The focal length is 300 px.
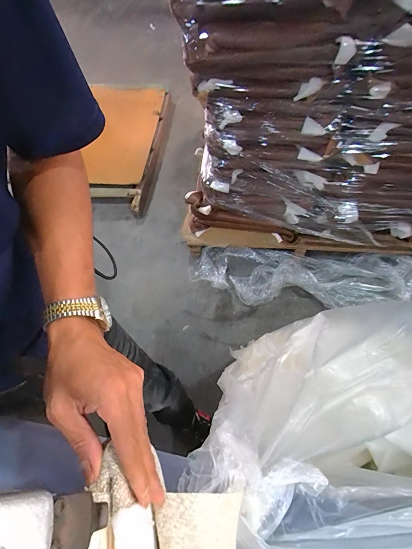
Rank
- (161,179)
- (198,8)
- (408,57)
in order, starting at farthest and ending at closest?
(161,179), (198,8), (408,57)

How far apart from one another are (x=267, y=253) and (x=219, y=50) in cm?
80.3

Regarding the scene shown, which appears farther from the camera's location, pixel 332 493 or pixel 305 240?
pixel 305 240

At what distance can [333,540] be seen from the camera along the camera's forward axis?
1.118 feet

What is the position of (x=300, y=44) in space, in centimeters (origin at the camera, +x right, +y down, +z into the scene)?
(24.3, -59.8, 79.5)

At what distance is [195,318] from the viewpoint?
1289mm

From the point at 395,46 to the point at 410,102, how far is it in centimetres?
16.7

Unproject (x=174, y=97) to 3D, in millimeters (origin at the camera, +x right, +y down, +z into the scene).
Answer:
(-252, -1391, 2372)

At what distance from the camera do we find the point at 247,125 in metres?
0.99

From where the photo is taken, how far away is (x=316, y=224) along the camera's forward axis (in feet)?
3.86

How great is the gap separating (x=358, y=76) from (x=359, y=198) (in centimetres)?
40.3

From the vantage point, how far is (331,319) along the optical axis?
868 millimetres

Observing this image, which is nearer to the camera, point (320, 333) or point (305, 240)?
point (320, 333)

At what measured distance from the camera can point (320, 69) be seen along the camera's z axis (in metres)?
0.80

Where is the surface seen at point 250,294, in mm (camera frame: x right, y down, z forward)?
(188, 86, 1304)

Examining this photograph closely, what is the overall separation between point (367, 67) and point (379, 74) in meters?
0.04

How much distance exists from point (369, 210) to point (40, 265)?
3.643 feet

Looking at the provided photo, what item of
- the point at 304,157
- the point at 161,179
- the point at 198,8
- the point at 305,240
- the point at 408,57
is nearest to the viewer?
the point at 408,57

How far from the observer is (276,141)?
1.01 m

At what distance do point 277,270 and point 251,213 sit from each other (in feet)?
0.89

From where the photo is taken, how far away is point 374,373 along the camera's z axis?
605mm

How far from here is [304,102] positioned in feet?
2.82

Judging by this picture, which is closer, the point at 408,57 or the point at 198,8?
the point at 408,57
